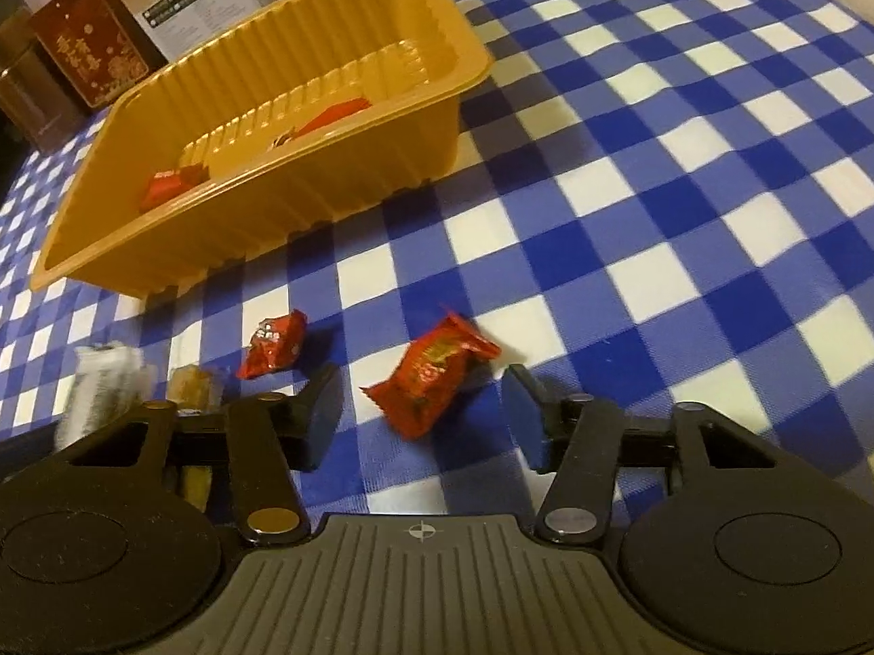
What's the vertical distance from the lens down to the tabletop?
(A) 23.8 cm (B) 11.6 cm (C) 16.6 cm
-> (C) 16.6 cm
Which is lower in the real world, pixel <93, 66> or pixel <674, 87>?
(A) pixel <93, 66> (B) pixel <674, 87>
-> (B) pixel <674, 87>
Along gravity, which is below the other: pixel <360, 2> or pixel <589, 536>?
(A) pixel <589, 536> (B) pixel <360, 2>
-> (B) pixel <360, 2>
